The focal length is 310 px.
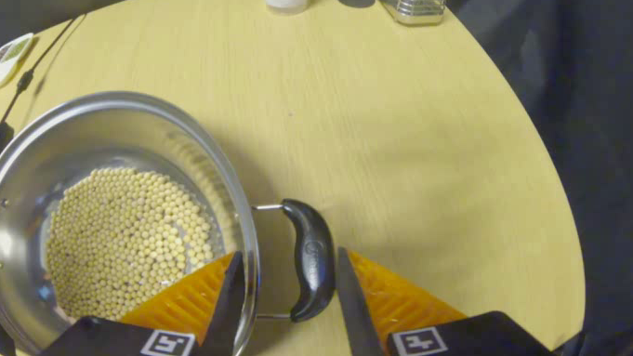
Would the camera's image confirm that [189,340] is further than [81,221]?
No

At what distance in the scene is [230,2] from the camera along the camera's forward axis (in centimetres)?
34.0

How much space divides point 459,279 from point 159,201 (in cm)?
23.9

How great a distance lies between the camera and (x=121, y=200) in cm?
20.5

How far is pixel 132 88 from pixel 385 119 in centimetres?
27.8

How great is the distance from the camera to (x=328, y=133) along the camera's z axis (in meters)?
0.251

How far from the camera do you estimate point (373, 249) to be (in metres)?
0.211

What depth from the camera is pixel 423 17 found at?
0.301m

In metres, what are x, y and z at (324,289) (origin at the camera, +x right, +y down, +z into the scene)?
(0.005, 0.061, 0.135)

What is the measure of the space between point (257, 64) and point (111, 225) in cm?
22.9

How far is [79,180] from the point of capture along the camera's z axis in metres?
0.206

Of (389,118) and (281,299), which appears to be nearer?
(281,299)

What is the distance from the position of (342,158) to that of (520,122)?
0.666ft

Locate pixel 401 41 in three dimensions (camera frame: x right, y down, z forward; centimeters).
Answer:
(10.4, -17.7, 30.5)

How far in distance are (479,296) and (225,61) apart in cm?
35.1

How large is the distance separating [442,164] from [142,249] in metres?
0.254

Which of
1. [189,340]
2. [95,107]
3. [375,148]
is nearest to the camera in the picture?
[189,340]

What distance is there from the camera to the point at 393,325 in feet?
0.281

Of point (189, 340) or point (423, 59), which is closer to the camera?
point (189, 340)

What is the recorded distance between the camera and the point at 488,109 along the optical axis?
0.866 ft

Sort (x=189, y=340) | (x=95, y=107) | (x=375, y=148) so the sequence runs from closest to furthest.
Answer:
(x=189, y=340) < (x=95, y=107) < (x=375, y=148)

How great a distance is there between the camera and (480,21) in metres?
0.506

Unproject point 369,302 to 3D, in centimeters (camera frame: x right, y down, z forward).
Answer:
(2.1, 5.4, 10.2)
